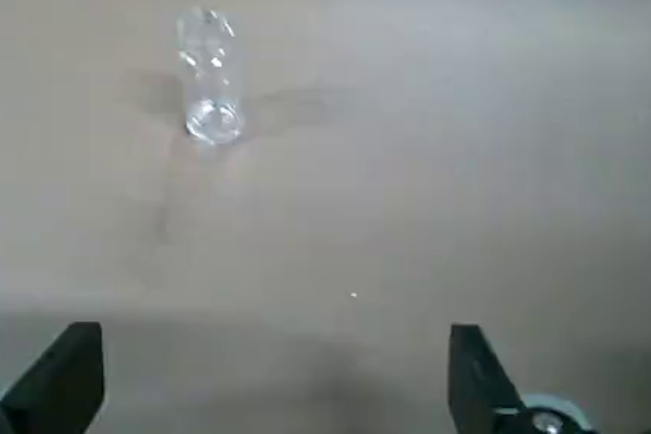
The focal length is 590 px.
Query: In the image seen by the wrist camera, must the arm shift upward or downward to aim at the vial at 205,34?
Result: up
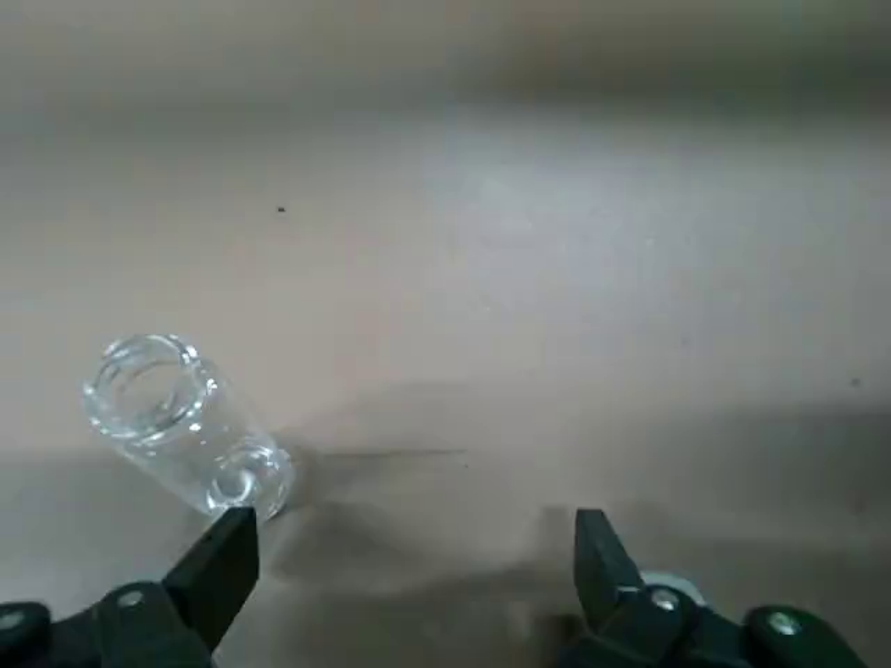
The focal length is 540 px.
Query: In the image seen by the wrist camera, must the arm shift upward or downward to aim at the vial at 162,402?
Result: up
